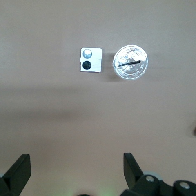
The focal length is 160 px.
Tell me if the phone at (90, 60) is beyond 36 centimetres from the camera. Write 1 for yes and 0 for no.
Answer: 1
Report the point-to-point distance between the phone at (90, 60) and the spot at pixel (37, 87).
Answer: 23 centimetres
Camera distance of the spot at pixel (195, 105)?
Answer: 63 centimetres
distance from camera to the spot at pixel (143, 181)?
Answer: 10 centimetres
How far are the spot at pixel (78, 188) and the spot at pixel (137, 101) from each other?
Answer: 46 centimetres
